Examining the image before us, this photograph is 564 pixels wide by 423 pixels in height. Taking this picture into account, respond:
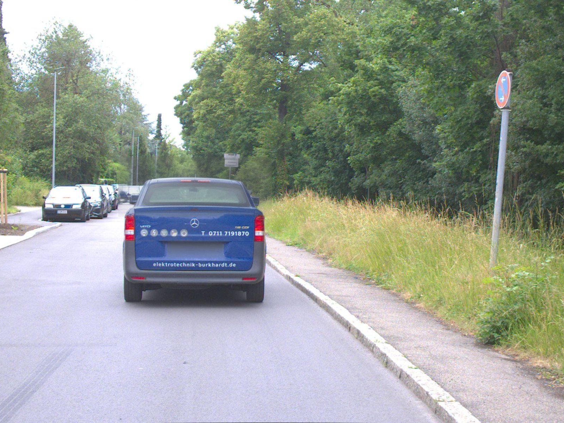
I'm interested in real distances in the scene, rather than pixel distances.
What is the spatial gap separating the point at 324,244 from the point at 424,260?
38.8 ft

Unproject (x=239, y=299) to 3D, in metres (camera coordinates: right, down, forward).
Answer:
(-0.56, 1.15, 15.86)

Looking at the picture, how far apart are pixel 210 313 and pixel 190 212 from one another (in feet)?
6.17

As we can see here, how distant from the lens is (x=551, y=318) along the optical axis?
446 inches

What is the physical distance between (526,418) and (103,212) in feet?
148

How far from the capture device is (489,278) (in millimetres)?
13906

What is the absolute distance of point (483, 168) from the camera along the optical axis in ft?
126

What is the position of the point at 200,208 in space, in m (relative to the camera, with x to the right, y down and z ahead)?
(-1.00, -0.04, 14.81)

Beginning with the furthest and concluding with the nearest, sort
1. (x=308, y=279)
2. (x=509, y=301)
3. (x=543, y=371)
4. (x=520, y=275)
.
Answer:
(x=308, y=279) → (x=520, y=275) → (x=509, y=301) → (x=543, y=371)

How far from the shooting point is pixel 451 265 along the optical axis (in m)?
15.7

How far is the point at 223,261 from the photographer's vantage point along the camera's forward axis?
14821 millimetres

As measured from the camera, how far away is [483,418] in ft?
27.3

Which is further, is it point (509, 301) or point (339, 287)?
point (339, 287)

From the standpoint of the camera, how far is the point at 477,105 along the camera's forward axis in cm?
3475

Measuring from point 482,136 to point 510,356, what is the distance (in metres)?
23.7

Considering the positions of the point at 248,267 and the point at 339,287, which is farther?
the point at 339,287

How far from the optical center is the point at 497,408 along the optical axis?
28.8 ft

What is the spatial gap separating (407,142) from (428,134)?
6042mm

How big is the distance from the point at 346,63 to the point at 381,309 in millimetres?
49732

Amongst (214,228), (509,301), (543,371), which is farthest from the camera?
(214,228)

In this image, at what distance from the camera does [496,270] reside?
14.6 meters

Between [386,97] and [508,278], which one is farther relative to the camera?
[386,97]

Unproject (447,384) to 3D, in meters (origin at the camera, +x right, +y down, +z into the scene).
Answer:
(1.34, 1.39, 9.86)
